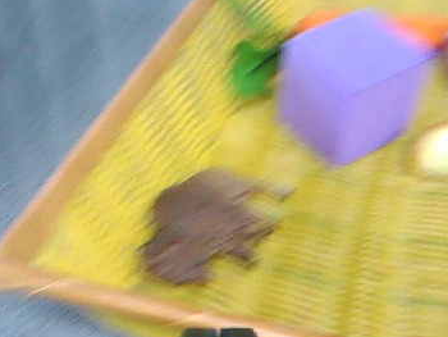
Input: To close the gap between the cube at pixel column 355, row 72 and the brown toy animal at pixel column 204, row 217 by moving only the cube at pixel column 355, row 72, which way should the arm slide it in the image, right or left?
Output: Left
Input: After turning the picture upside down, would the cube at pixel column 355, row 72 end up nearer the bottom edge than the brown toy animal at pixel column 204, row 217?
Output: Yes
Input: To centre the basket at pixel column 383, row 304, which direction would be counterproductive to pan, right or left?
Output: Left
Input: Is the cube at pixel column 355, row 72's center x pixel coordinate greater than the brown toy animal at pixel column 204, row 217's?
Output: Yes
